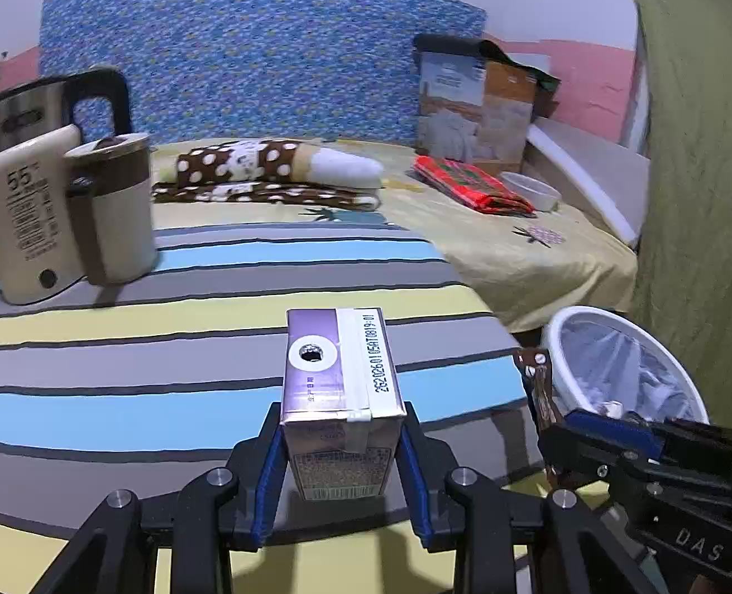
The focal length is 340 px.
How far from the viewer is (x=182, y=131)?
3.584 feet

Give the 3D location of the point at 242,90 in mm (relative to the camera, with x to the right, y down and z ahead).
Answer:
(-458, -814, 1095)

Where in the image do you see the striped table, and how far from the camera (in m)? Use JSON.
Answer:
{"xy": [124, 378], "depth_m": 0.186}

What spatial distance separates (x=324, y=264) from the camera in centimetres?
34.8

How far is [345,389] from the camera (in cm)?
9.7

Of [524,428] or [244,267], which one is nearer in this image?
[524,428]

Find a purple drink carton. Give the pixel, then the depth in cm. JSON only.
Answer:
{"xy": [338, 397], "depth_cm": 9.5}

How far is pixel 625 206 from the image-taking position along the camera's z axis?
0.883m

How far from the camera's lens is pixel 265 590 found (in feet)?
0.342

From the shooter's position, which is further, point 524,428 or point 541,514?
point 524,428

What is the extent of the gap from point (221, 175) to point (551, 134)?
4.055 ft

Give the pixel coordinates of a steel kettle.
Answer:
(18, 116)

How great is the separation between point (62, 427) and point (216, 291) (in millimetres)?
176

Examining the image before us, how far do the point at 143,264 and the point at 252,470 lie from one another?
0.957 feet

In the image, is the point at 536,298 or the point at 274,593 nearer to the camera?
the point at 274,593

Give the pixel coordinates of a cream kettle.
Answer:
(29, 222)

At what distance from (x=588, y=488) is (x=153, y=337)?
0.329 metres

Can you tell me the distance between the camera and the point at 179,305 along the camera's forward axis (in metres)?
0.259

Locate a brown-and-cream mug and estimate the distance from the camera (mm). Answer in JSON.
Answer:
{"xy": [119, 211], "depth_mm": 234}

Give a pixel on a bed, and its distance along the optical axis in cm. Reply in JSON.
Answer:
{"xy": [515, 244], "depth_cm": 70.6}

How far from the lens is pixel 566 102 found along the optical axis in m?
1.083

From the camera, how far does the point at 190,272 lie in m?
0.303

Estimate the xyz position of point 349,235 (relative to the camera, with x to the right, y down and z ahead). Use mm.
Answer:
(-20, -74, 411)
